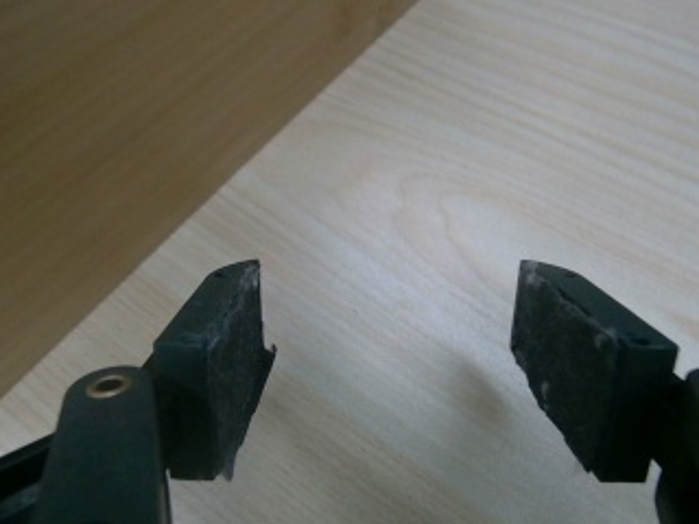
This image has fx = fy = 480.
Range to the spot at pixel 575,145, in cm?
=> 16 centimeters
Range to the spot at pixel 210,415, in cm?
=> 7 centimeters
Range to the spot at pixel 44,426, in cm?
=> 11 centimeters
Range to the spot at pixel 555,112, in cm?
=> 16 centimeters
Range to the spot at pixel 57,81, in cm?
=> 9 centimeters
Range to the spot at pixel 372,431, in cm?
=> 11 centimeters
